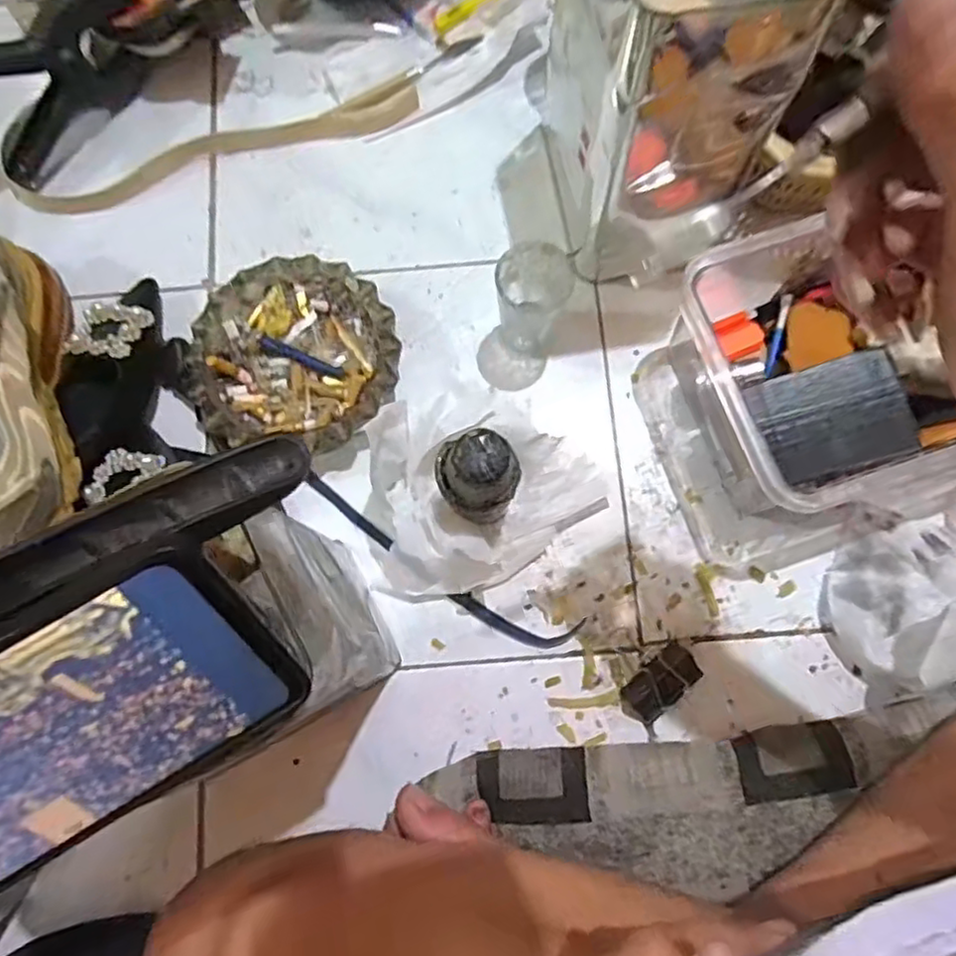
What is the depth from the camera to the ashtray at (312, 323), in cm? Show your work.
Edges: (184, 353), (401, 353)
Real size across the line of sight ≈ 15.8 cm
Size in the image = 401 − 184 = 217 px
Focal length ≈ 670 px
Depth = focal length × real size / size in the image = 670 × 15.8 / 217 = 48.8 cm
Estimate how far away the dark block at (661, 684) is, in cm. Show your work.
Edges: (628, 715), (691, 652)
Real size across the line of sight ≈ 5.9 cm
Size in the image = √((691 − 628)² + (715 − 652)²) = 89 px
Depth = focal length × real size / size in the image = 670 × 5.9 / 89 = 44.4 cm
